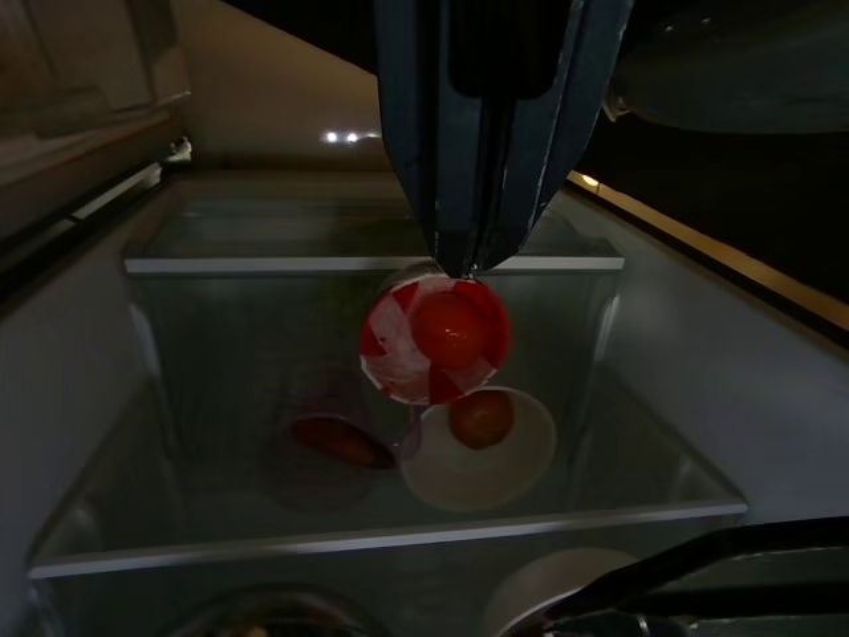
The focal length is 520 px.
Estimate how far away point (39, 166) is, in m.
0.36
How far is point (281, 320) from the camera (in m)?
0.53
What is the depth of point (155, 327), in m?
0.51
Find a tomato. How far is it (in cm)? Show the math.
Position in the image: (479, 417)
Edges: (451, 429), (513, 410)
Size in the image = √((513 - 451)² + (429 - 410)²) = 65 px
Physical size ≈ 6.9 cm
Distance = focal length × physical size / size in the image = 520 × 6.9 / 65 = 55.2 cm
